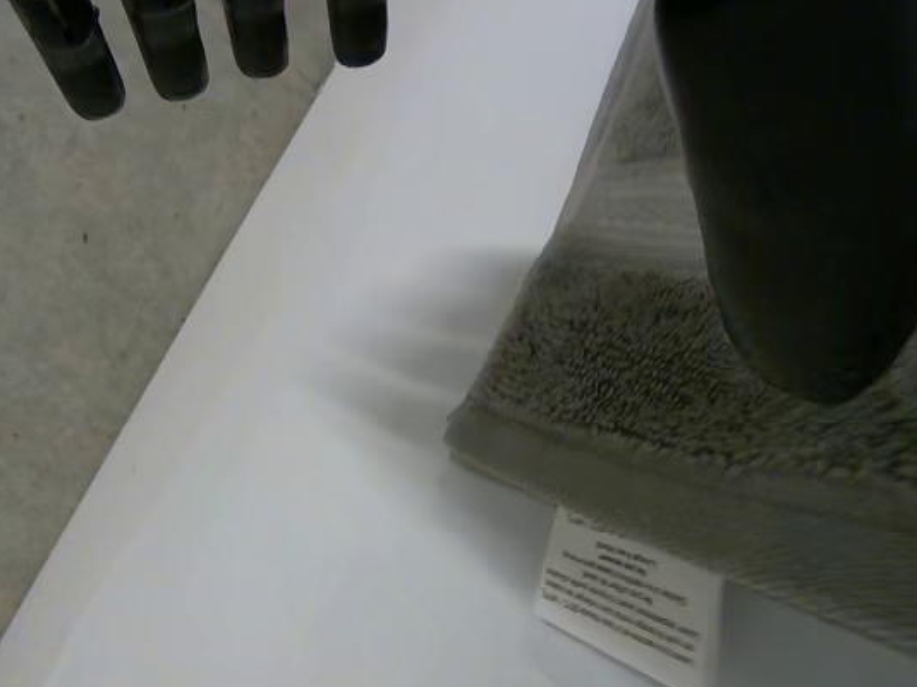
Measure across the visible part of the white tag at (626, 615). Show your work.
True size ~ 2.5 cm
Edges: (609, 656), (656, 549)
Apparent size = sqrt((656 - 609)**2 + (656 - 549)**2) = 117 px
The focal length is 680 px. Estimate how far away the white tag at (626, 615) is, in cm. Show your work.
Depth = focal length * true size / apparent size = 680 * 2.5 / 117 = 14.5 cm
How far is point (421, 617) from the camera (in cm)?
19.6
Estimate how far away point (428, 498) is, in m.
0.219
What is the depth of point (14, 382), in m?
0.505
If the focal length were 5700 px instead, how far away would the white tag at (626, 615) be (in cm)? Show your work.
Depth = focal length * true size / apparent size = 5700 * 2.5 / 117 = 121.8 cm
